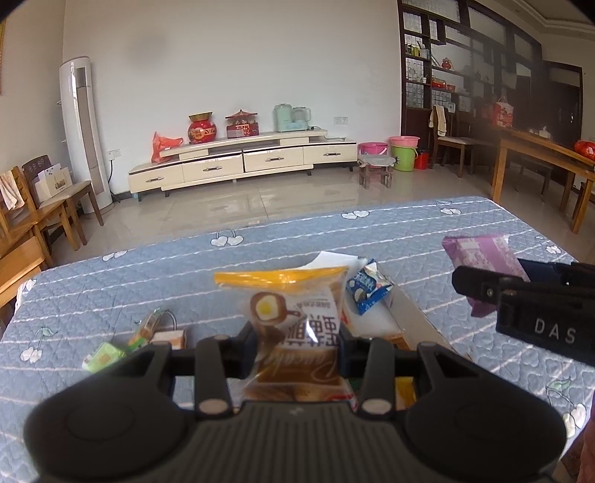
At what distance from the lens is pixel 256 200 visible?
2.142 m

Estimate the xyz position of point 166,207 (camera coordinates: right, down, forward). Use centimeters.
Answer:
(-114.1, -46.5, 222.4)

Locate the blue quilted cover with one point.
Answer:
(260,256)

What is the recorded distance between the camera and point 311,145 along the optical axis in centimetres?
243.8

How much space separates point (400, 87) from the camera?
241.5 centimetres

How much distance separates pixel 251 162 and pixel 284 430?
259.6 centimetres

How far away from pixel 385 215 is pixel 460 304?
12.23 inches

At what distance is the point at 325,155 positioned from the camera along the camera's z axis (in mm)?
2507

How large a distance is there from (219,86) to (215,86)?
0.040 metres

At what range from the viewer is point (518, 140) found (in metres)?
1.427

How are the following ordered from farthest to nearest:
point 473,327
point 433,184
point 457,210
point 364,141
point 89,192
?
point 364,141 > point 433,184 > point 89,192 > point 457,210 > point 473,327

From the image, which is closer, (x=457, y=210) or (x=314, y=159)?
(x=457, y=210)

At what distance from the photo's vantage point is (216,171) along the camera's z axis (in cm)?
242.2

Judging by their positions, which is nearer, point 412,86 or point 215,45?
point 215,45

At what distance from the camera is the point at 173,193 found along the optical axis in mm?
2554

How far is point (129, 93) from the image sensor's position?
2006 mm

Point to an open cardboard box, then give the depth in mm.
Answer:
[412,316], 309 mm

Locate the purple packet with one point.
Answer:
(483, 260)

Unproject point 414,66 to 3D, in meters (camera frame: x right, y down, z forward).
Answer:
(1.326, -2.199, 2.378)

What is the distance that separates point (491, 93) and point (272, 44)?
9.450ft
